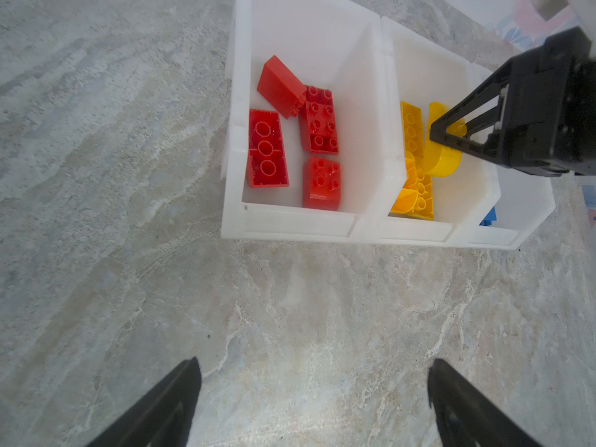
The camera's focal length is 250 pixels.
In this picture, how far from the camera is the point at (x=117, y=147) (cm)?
19.8 cm

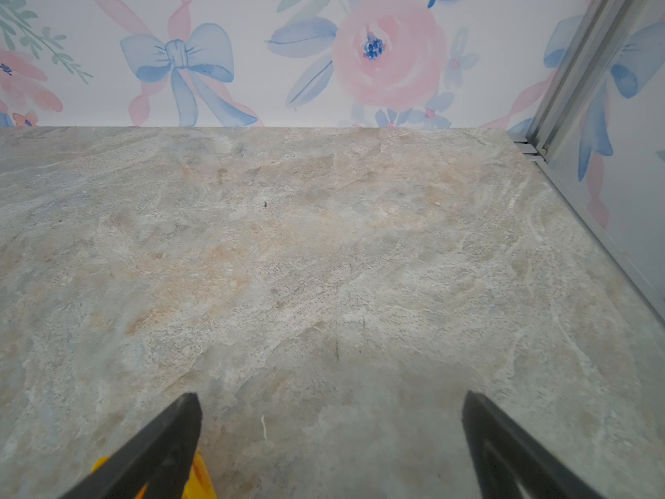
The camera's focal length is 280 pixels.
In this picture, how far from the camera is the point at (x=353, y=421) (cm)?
16.3 cm

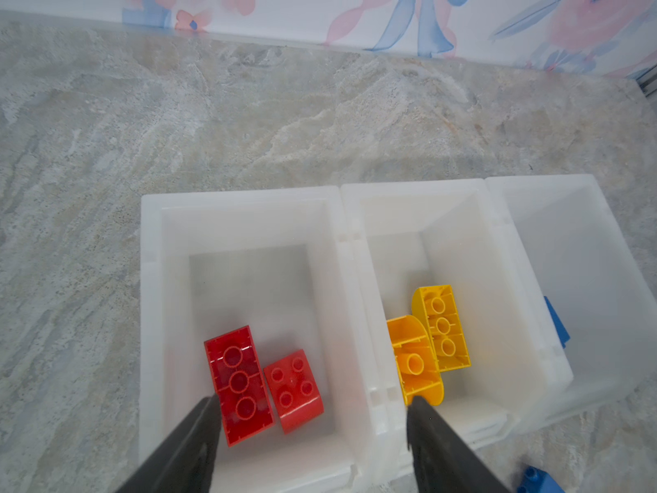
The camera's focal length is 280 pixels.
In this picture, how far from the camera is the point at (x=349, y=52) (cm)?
35.1 cm

